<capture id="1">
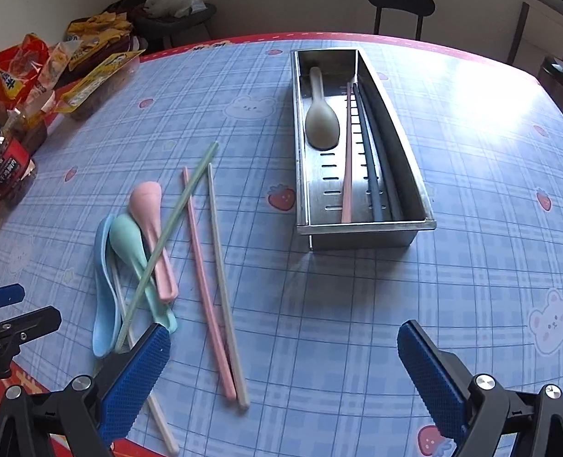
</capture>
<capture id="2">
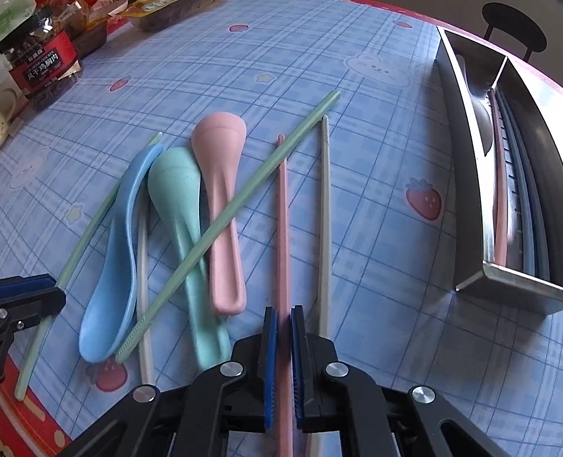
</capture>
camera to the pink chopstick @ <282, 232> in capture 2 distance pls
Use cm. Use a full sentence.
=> Looking through the camera, the pink chopstick @ <282, 232> in capture 2 is about 14.8 cm away.
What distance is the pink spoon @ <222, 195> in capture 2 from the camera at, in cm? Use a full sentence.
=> Seen from the camera, the pink spoon @ <222, 195> in capture 2 lies at a depth of 15.5 cm.
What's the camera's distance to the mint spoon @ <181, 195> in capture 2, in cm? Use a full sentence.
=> The z-distance from the camera to the mint spoon @ <181, 195> in capture 2 is 14.8 cm.
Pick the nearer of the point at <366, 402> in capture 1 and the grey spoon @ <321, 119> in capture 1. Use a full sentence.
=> The point at <366, 402> in capture 1 and the grey spoon @ <321, 119> in capture 1 differ in depth, and the closer of them is the point at <366, 402> in capture 1.
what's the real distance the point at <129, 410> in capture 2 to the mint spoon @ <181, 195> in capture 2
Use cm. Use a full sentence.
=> Taking depth into account, the point at <129, 410> in capture 2 and the mint spoon @ <181, 195> in capture 2 are 11.5 cm apart.
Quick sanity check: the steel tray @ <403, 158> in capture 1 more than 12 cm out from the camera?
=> Yes
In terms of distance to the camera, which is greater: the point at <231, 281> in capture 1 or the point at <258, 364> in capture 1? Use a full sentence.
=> Between the point at <231, 281> in capture 1 and the point at <258, 364> in capture 1, the more distant from the lens is the point at <231, 281> in capture 1.
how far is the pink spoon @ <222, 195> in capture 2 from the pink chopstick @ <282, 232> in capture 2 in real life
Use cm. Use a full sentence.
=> distance from the pink chopstick @ <282, 232> in capture 2 to the pink spoon @ <222, 195> in capture 2 is roughly 4.0 cm
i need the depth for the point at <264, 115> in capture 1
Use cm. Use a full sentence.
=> The range from the camera to the point at <264, 115> in capture 1 is 31.7 cm.
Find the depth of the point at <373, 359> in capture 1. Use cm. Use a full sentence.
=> In camera coordinates, the point at <373, 359> in capture 1 has a depth of 17.2 cm.
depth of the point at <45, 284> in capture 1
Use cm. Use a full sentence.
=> The point at <45, 284> in capture 1 sits 23.6 cm from the camera.
